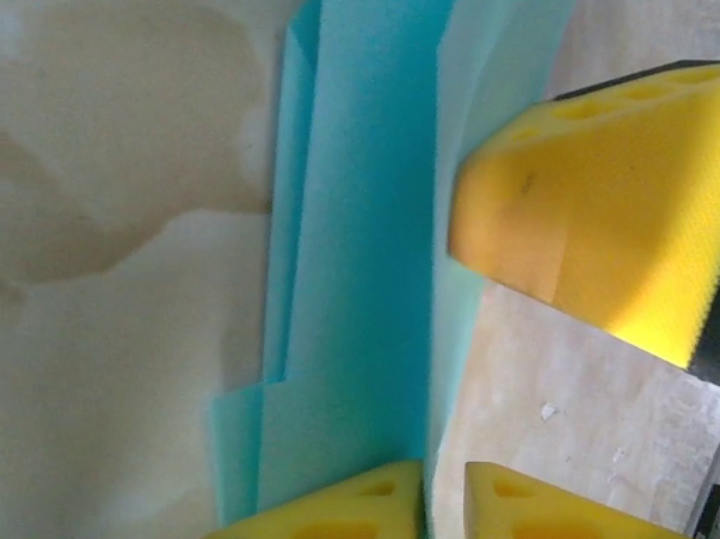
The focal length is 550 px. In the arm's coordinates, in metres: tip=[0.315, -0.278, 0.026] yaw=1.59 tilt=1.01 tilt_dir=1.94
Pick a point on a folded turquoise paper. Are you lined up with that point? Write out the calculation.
Folded turquoise paper: pixel (358, 226)
Spot straight below the gripper: (388, 468)
Gap right in the picture ≈ -0.012 m
Gap up in the picture ≈ 0.045 m
Picture right, in the arm's axes = (cos(yaw), sin(yaw)) = (cos(1.59), sin(1.59)) = (-0.019, 1.000)
Picture up, in the arm's axes = (-sin(yaw), cos(yaw)) = (-1.000, -0.019)
Move = gap right · picture right + gap up · picture up = -0.012 · (-0.019, 1.000) + 0.045 · (-1.000, -0.019) = (-0.045, -0.013) m
Goal = tip + move = (0.315, -0.278) + (-0.045, -0.013) = (0.270, -0.291) m
Distance to move = √((-0.045)² + (-0.013)²) = 0.047 m
Lined up (within 0.02 m)? 0.047 ≥ 0.02, so no
